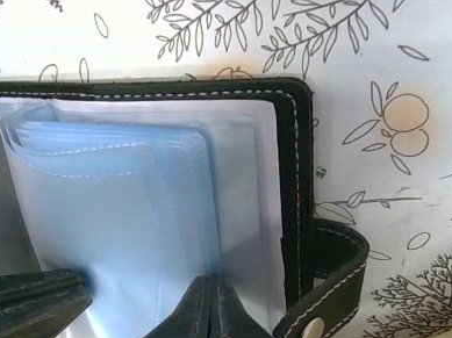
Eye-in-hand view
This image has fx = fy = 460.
Q1. Right or left: which way to slide the gripper toward the card holder at (324, 250)? Tell me briefly.
A1. The answer is right.

